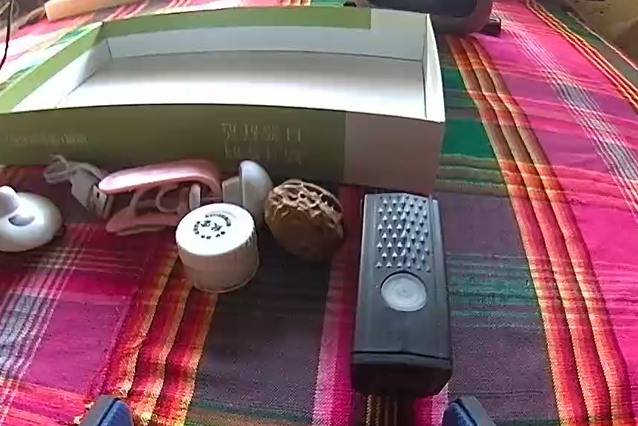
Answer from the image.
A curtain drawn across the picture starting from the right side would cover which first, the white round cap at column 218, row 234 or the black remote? The black remote
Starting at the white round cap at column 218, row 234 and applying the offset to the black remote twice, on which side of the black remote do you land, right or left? Right
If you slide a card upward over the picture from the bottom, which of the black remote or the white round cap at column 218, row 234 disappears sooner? The black remote
